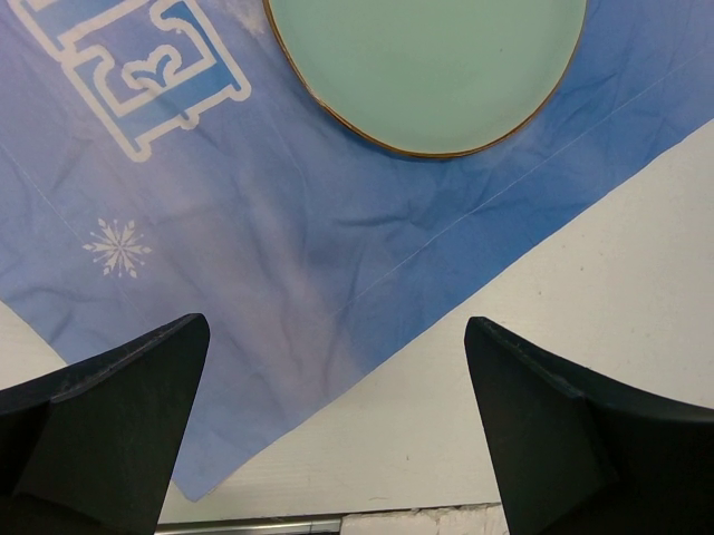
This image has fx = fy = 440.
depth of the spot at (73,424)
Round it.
Approx. 3 inches.
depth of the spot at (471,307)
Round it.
Approx. 12 inches.
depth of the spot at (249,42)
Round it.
Approx. 9 inches.
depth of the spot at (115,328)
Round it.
Approx. 10 inches.
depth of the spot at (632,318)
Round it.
Approx. 14 inches.
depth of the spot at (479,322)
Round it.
Approx. 5 inches.
